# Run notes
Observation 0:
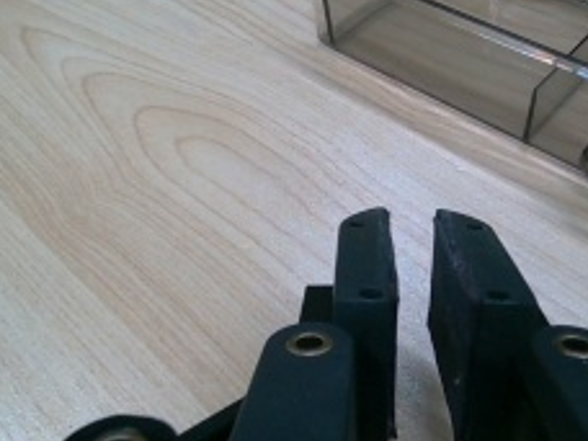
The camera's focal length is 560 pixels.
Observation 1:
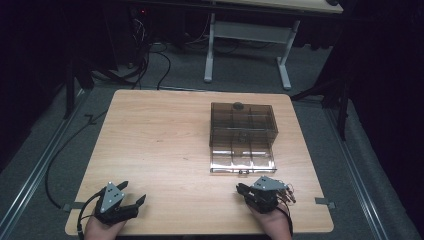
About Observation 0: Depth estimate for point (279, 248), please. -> Point (279, 248) has a depth from the camera of 13.8 centimetres.
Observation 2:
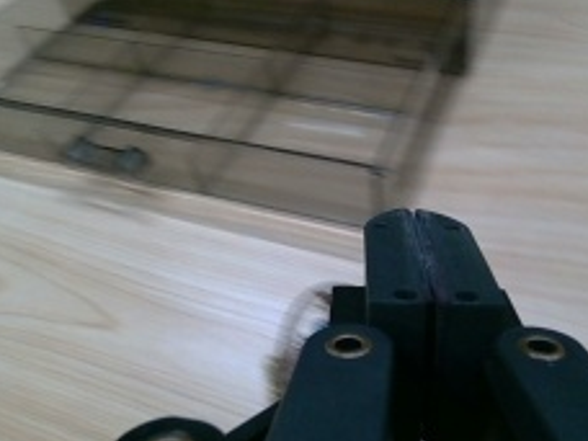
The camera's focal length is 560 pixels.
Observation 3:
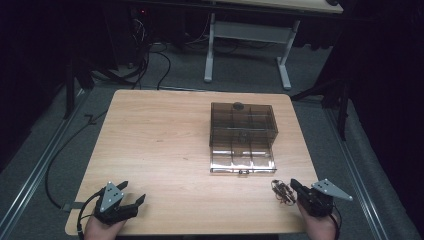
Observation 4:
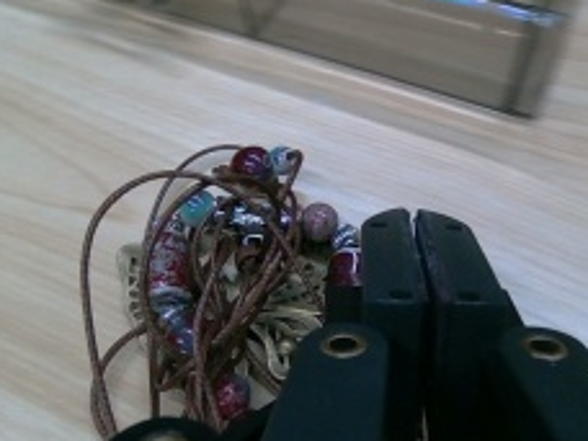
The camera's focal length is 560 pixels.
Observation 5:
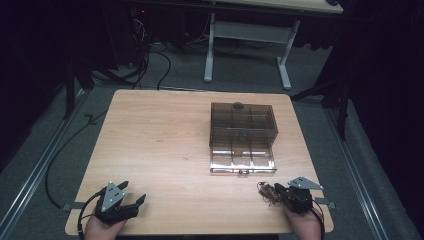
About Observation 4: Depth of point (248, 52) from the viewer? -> Seen from the camera, point (248, 52) lies at a depth of 15.5 centimetres.
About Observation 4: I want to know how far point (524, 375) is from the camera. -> Point (524, 375) lies at roughly 6.2 centimetres from the camera.
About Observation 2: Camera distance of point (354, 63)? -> The estimated depth of point (354, 63) from the camera is 27.0 centimetres.
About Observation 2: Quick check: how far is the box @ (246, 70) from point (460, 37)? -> In the real scene, the box @ (246, 70) and point (460, 37) are separated by 10.3 centimetres, point to point.
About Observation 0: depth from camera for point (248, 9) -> Point (248, 9) sits 20.7 centimetres from the camera.
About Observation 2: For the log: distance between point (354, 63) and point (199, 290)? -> The 3D distance between point (354, 63) and point (199, 290) comes to 14.1 centimetres.
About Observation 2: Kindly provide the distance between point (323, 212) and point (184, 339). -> As the crow flies, point (323, 212) to point (184, 339) is 6.4 centimetres.
